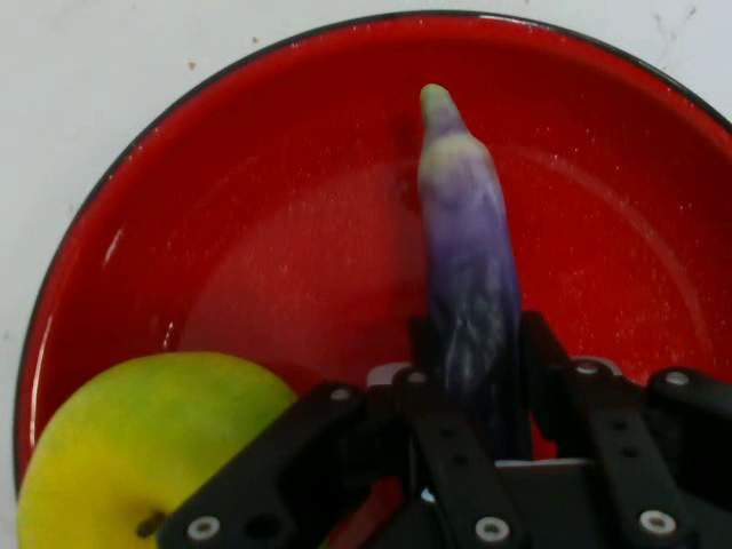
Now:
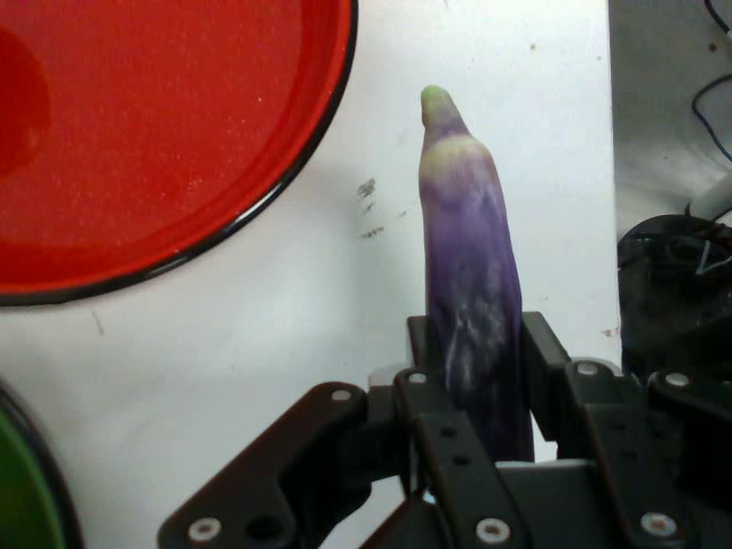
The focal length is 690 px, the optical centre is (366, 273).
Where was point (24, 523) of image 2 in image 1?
out of view
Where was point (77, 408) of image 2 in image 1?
out of view
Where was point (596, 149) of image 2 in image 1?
out of view
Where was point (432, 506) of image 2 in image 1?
on the gripper
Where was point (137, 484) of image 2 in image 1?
out of view
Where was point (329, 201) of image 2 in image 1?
out of view
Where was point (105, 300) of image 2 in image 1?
out of view
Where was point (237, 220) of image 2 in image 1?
out of view
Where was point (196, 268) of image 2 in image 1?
out of view
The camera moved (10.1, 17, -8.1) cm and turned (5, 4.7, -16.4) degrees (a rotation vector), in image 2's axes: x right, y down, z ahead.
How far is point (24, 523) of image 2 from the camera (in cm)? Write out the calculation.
Match in image 1: out of view, so can't triangulate
Depth by eye ≈ 23.5 cm
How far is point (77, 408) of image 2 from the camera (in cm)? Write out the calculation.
Match in image 1: out of view, so can't triangulate
Depth by eye ≈ 26.6 cm
